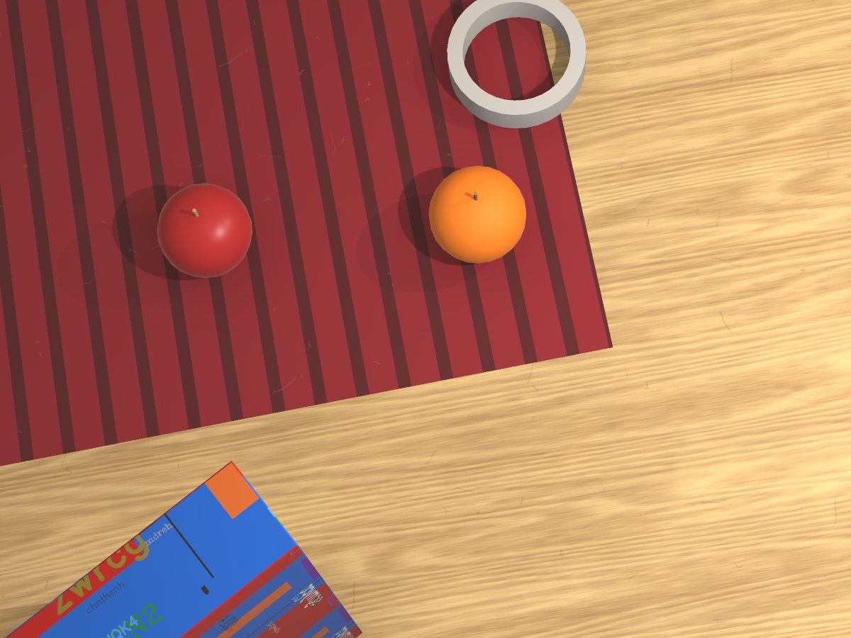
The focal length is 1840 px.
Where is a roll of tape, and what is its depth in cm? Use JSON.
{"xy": [520, 108], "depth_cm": 128.2}
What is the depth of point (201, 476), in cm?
124.5
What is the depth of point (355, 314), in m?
1.271
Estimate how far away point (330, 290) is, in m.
1.277
